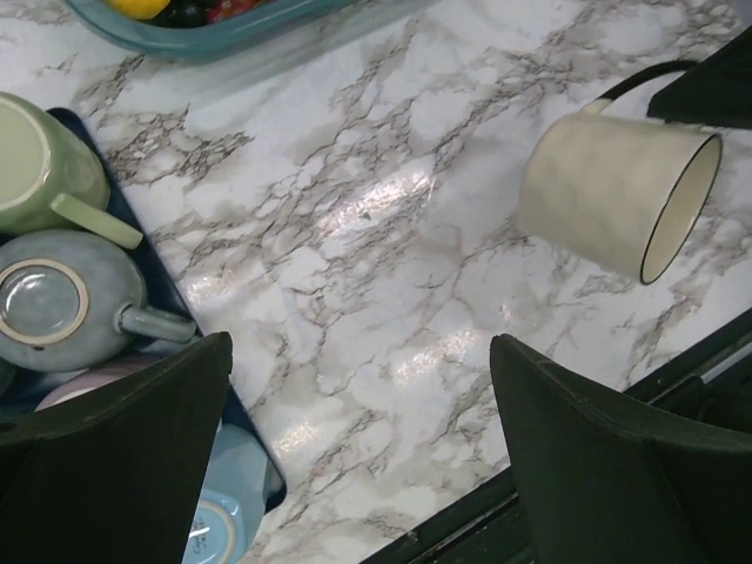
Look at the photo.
Dragging the mug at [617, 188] to the right in the image: away from the centre or toward the centre?
[A] away from the centre [B] toward the centre
[A]
Suppose the mug were carried across to the other side of the gripper. Would the gripper then be to the right of it, as the camera sees it?
[A] no [B] yes
[B]
